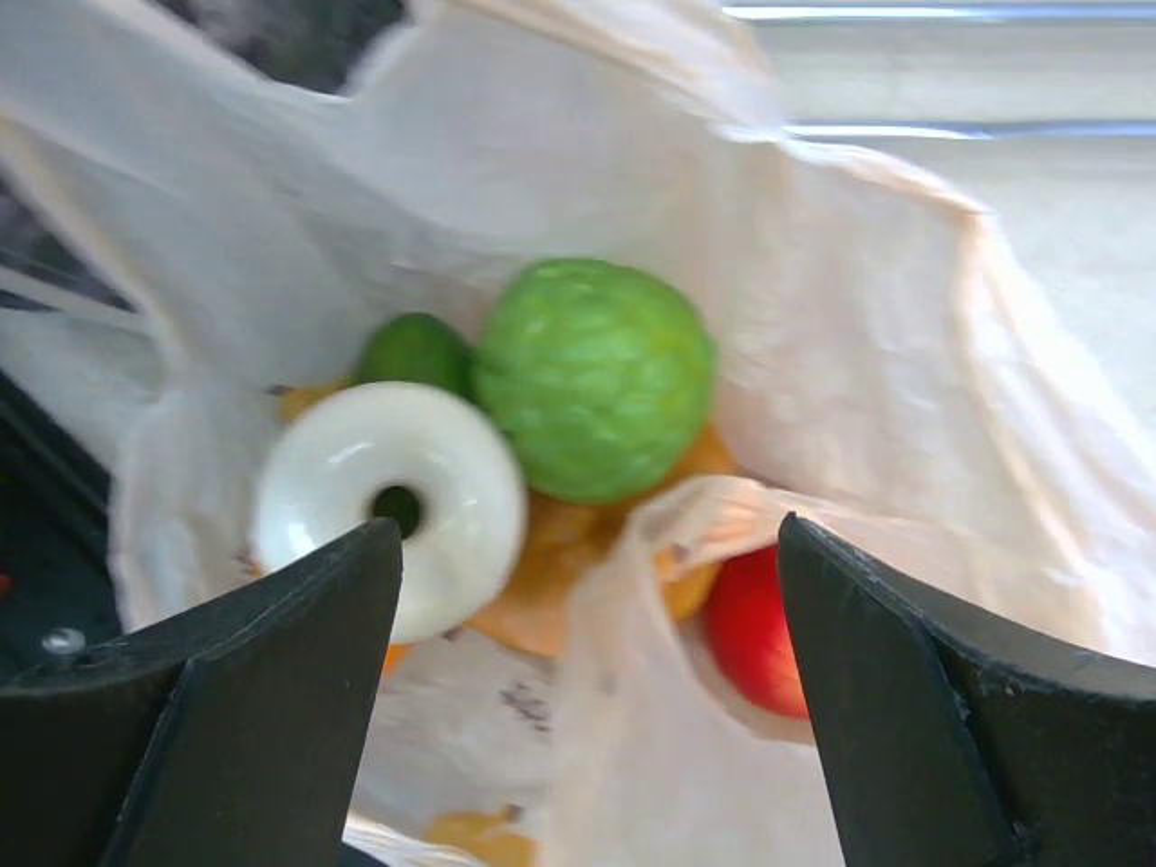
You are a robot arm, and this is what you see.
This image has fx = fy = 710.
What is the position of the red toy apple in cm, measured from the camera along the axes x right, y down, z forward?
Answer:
[5.4, 6.1, 25.2]
